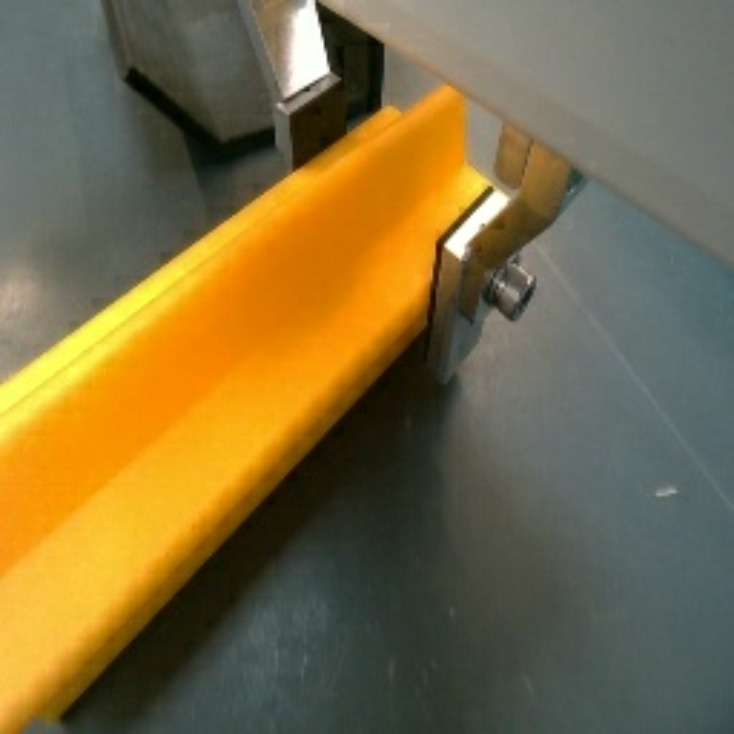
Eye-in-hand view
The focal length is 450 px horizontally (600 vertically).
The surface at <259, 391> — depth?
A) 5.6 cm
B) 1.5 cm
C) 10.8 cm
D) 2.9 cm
C
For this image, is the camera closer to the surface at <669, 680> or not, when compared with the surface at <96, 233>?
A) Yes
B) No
A
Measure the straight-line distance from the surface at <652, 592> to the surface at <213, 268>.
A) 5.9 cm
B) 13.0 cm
B
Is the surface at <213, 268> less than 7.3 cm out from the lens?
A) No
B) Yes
A
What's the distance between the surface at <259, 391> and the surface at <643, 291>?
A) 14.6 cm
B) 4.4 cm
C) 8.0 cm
A
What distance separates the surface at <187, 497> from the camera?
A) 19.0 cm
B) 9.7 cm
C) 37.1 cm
B
